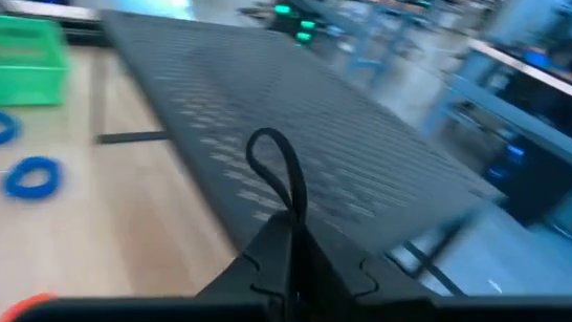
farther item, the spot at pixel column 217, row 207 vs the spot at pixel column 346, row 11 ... spot at pixel column 346, row 11
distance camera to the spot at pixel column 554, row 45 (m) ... 2.79
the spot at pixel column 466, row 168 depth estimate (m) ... 0.29
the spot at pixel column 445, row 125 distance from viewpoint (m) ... 3.35
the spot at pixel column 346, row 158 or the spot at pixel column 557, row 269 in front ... spot at pixel column 346, row 158
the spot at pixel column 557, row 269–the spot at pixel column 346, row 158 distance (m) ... 2.59
